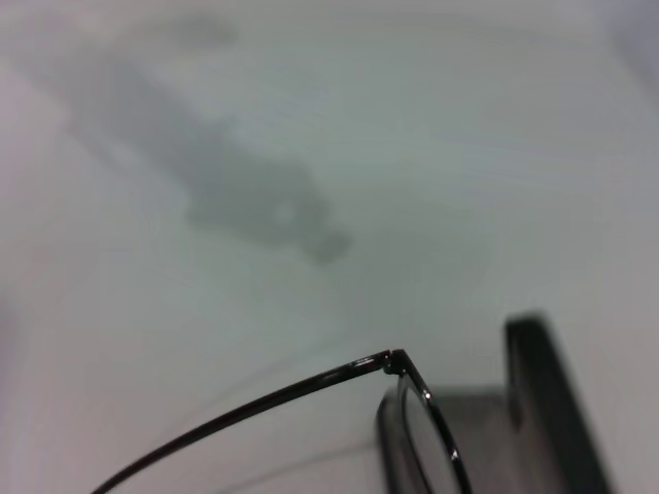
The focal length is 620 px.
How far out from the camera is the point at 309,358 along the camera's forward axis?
0.294 meters

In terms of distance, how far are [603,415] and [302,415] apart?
152 mm

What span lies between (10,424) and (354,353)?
0.150 m

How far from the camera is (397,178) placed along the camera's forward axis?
1.236 feet

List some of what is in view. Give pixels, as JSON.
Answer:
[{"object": "case", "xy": [541, 391]}]

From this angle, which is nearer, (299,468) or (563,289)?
(299,468)

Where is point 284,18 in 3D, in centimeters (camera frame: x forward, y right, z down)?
(45.7, -3.8, -16.8)

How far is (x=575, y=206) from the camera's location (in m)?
0.394

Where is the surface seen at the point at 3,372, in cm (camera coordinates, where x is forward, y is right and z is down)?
(27.1, -14.3, 5.3)

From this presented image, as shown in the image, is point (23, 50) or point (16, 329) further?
point (23, 50)

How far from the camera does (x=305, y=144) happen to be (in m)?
0.379

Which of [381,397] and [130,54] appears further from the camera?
[130,54]

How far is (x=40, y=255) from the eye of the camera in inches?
12.11

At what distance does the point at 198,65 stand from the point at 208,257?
5.99 inches

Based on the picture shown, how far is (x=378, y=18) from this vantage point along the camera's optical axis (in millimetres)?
476

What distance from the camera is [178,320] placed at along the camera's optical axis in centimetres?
29.5

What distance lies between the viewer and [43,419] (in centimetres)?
26.3

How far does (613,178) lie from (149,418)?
0.325 meters
